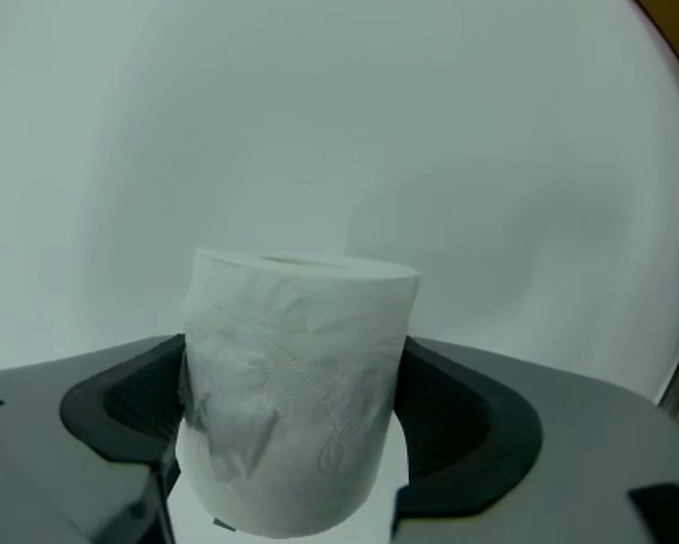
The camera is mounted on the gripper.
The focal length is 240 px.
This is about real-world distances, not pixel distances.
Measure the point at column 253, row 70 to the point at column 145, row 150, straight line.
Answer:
Approximately 10.7 cm.
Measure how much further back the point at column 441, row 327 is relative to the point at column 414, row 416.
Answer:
About 11.8 cm.
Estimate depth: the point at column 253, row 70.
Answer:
Around 12.8 cm.
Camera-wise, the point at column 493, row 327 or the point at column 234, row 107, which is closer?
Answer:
The nearer one is the point at column 234, row 107.
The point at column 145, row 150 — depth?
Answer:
I'd say 13.5 cm.
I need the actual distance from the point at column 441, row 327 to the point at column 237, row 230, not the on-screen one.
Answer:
Around 17.5 cm, point to point.
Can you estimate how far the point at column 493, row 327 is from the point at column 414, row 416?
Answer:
The distance is about 16.4 cm.
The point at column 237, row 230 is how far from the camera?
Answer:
Roughly 16.2 cm from the viewpoint.
